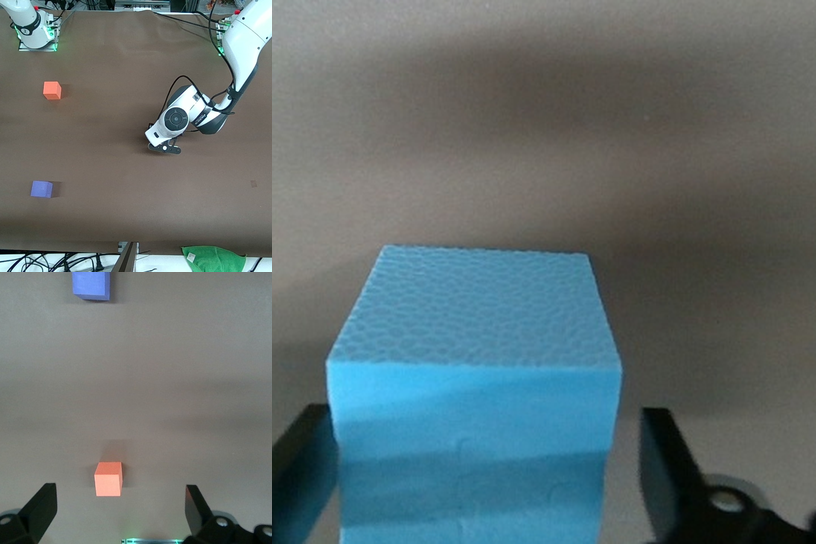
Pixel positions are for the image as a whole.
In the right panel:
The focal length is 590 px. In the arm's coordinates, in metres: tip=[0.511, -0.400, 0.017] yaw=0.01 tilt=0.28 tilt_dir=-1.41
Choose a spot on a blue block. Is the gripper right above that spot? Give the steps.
Blue block: pixel (476, 302)
Spot straight below the gripper: (489, 424)
Gap right in the picture ≈ -0.001 m
Gap up in the picture ≈ 0.046 m
Picture right, in the arm's axes = (cos(yaw), sin(yaw)) = (cos(0.01), sin(0.01)) = (1.000, 0.010)
Picture up, in the arm's axes = (-sin(yaw), cos(yaw)) = (-0.010, 1.000)
Move = gap right × picture right + gap up × picture up = -0.001 × (1.000, 0.010) + 0.046 × (-0.010, 1.000) = (-0.001, 0.046) m
Goal = tip + move = (0.511, -0.400) + (-0.001, 0.046) = (0.510, -0.354) m
Distance to move = √((-0.001)² + 0.046²) = 0.046 m
Lined up (within 0.02 m)? 0.046 ≥ 0.02, so no
